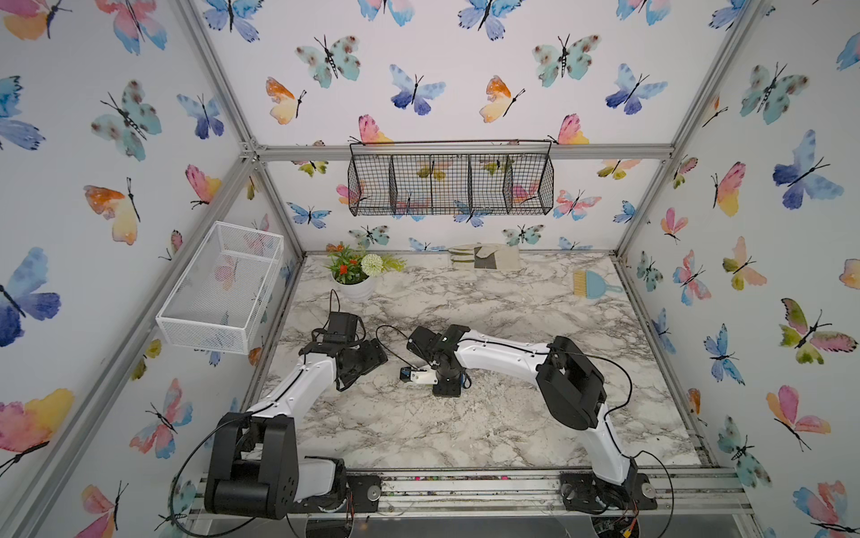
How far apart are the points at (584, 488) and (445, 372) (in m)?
0.399
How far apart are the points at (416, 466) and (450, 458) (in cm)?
8.2
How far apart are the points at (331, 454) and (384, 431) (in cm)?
13.2
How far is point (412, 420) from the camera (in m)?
0.862
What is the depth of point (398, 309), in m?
1.087
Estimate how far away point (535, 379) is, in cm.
51.5
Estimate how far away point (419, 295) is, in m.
1.118
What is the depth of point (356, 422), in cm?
85.9
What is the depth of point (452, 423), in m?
0.857
